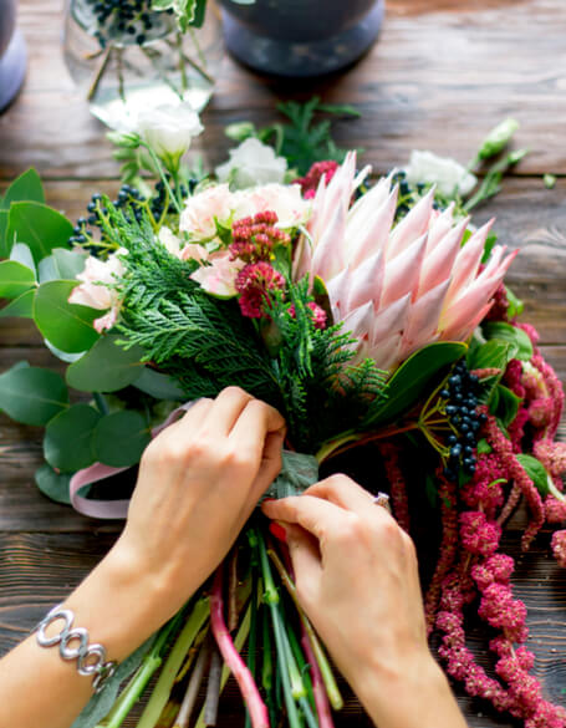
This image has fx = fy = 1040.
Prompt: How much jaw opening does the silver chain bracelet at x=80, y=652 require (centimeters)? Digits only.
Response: 2.0

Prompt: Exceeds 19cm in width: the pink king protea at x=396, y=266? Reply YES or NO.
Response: NO.

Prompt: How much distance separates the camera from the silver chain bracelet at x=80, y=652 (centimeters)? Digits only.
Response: 60.2

